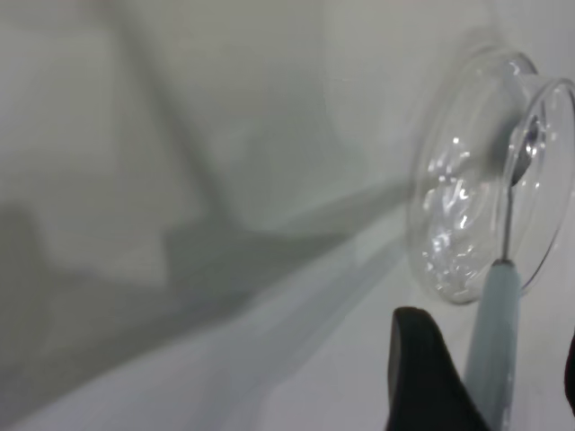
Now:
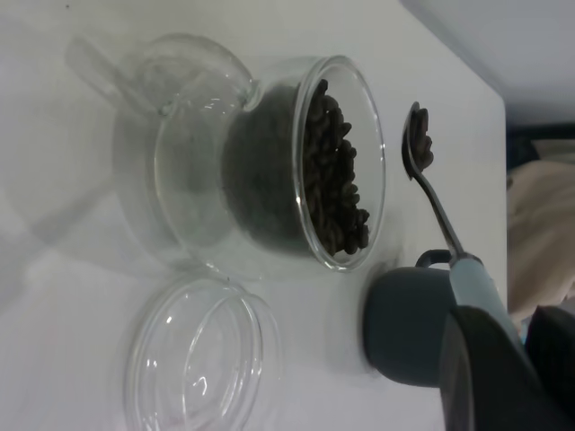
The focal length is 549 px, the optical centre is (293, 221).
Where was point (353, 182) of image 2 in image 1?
out of view
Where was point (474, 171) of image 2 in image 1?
out of view
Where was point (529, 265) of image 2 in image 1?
out of view
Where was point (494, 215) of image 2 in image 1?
out of view
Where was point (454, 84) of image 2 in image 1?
out of view
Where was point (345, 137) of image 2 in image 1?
out of view
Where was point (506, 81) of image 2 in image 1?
out of view
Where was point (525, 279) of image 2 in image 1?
out of view
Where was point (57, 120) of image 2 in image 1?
out of view
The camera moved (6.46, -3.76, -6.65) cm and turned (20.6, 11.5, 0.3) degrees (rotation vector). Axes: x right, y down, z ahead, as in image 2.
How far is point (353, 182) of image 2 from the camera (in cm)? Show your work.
Match in image 1: out of view, so can't triangulate
Depth: about 25.4 cm
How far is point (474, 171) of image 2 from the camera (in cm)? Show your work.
Match in image 1: out of view, so can't triangulate
Depth: about 75.8 cm
